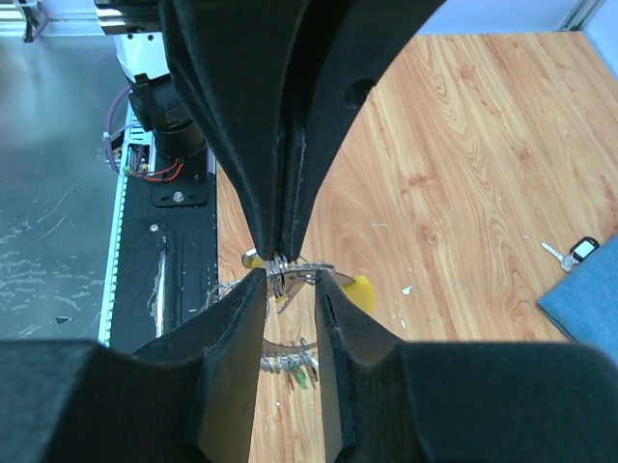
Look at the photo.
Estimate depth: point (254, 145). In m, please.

0.096 m

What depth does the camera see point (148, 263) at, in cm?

45.1 cm

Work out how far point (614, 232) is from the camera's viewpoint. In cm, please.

52.0 cm

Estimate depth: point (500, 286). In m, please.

0.471 m

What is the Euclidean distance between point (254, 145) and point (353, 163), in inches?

18.2 in

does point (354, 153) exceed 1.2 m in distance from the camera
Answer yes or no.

no

